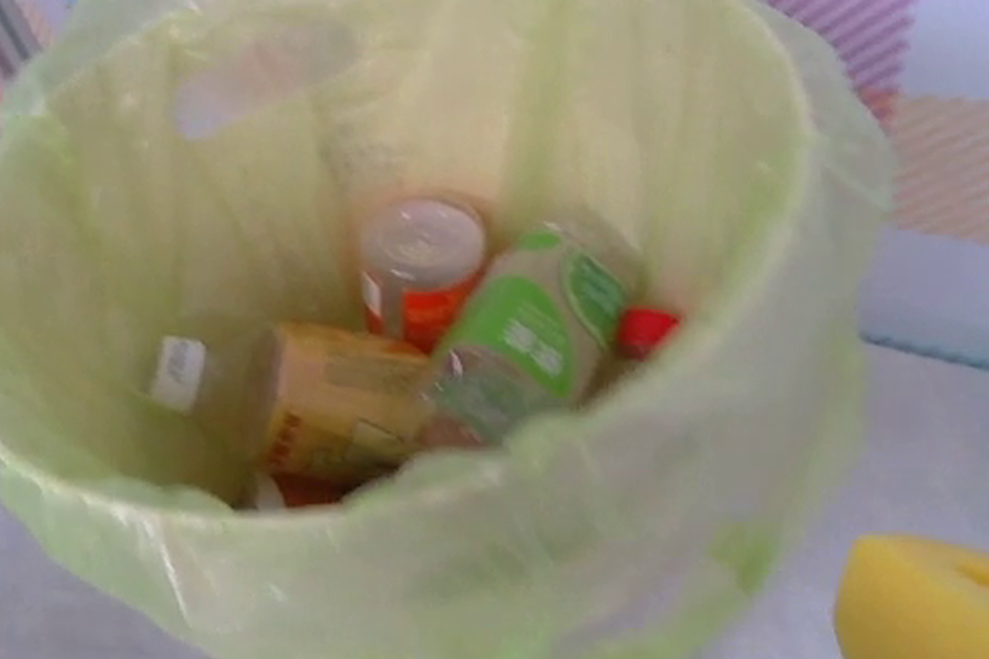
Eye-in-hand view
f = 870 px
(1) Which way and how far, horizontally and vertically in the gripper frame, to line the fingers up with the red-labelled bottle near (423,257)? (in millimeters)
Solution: 14 millimeters right; 102 millimeters down
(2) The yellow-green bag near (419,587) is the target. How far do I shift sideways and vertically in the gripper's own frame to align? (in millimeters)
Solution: 5 millimeters right; 66 millimeters down
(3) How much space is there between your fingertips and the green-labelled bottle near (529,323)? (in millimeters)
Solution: 257 millimeters
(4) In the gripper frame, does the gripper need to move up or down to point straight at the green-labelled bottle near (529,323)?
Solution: down
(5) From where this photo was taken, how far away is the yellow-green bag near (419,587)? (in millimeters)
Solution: 177 millimeters
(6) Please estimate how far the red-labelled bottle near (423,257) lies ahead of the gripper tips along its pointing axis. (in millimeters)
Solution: 289 millimeters
